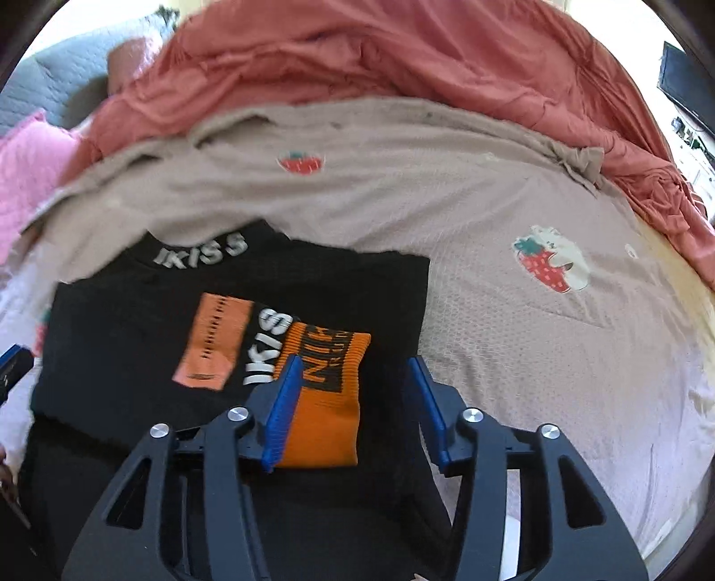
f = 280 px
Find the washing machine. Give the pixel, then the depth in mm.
can't see any washing machine
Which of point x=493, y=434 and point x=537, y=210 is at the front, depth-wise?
point x=493, y=434
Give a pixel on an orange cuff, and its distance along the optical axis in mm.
x=331, y=402, 140 mm
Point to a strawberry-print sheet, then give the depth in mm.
x=536, y=335, 178 mm
